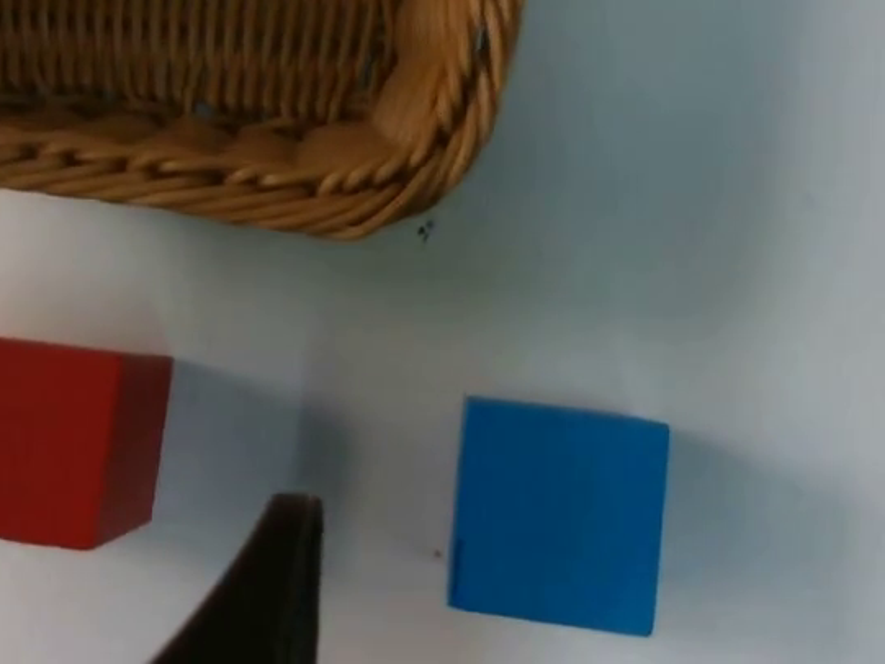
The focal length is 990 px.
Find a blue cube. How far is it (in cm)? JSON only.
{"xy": [558, 514], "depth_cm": 23.6}
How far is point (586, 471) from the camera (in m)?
0.24
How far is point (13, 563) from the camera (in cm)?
29.6
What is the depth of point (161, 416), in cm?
29.0
